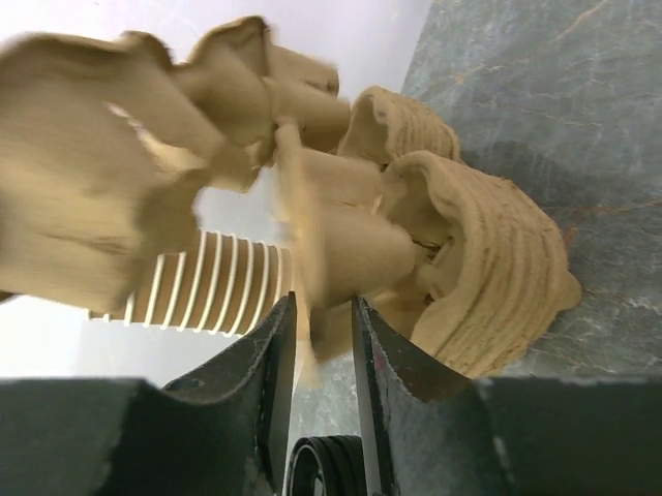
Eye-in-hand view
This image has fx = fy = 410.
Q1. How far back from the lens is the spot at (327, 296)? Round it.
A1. 0.13 m.

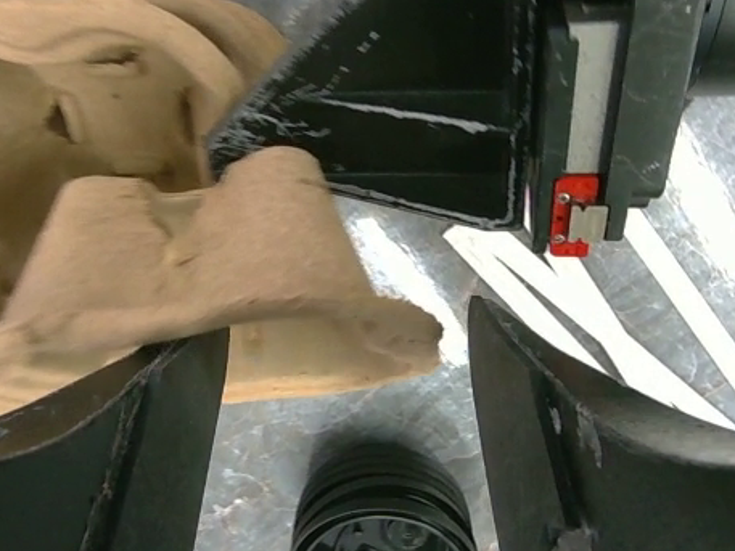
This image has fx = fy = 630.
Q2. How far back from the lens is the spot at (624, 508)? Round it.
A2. 0.07 m.

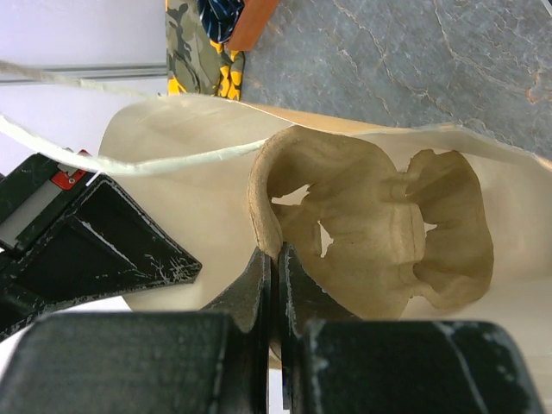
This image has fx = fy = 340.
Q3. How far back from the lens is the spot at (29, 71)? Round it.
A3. 0.73 m.

